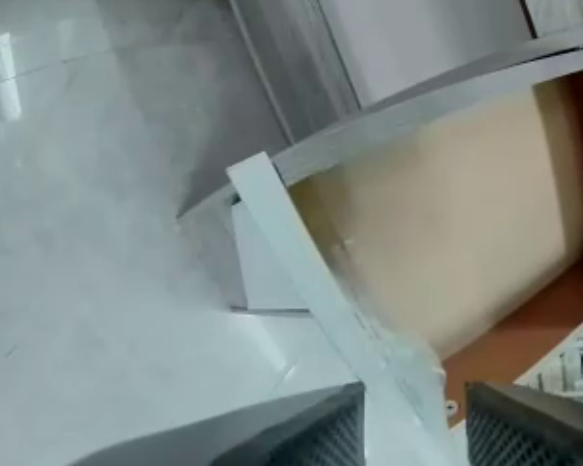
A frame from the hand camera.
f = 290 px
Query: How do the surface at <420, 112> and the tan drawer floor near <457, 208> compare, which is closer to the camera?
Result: surface at <420, 112>
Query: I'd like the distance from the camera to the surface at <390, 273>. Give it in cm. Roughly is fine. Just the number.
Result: 16
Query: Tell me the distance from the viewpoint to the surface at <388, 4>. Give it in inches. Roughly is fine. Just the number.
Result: 16
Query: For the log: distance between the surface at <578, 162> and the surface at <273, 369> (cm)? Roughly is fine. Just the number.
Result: 70
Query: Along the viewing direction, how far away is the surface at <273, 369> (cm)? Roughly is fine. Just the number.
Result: 68
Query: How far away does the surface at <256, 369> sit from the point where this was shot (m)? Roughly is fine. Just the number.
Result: 0.66
